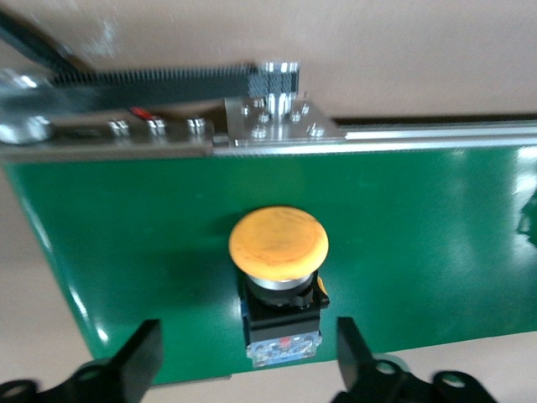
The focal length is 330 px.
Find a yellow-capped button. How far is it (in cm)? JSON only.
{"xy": [278, 243], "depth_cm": 13.2}
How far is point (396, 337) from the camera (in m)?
0.207
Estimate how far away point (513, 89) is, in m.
0.210
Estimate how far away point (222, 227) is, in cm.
14.4
